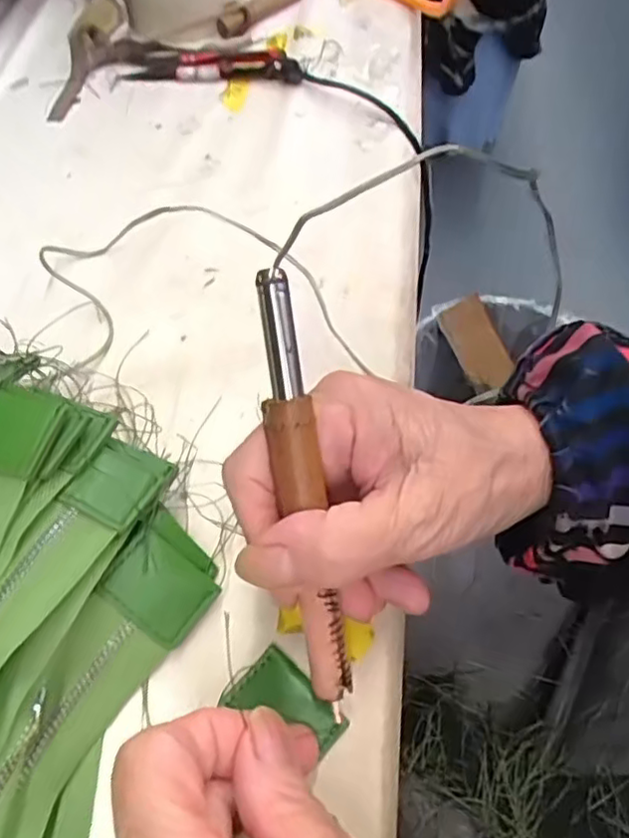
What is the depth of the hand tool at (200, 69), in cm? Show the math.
Edge pixels: (123, 75), (304, 79)
Physical size across the view: about 10.6 cm
Apparent size = sqrt((304 - 123)^2 + (79 - 75)^2) = 181 px
Focal length: about 650 px
Depth = focal length * physical size / apparent size = 650 * 10.6 / 181 = 38.1 cm
